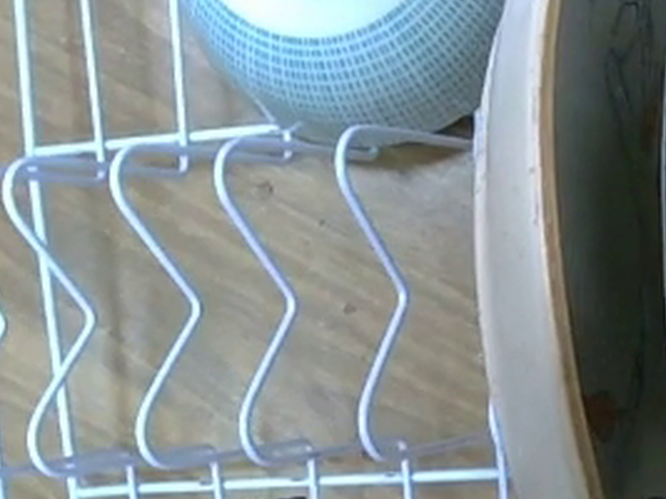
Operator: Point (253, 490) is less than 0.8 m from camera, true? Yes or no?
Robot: yes
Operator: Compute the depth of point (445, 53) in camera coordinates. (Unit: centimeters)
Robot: 26.3 cm, roughly.
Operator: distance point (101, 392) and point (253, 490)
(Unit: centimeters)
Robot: 6.2 cm or so.
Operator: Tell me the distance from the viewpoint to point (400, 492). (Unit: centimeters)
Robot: Point (400, 492) sits about 31.7 cm away.
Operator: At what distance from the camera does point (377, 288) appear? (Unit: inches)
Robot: About 12.6 in.
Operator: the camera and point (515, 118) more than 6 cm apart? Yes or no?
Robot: yes
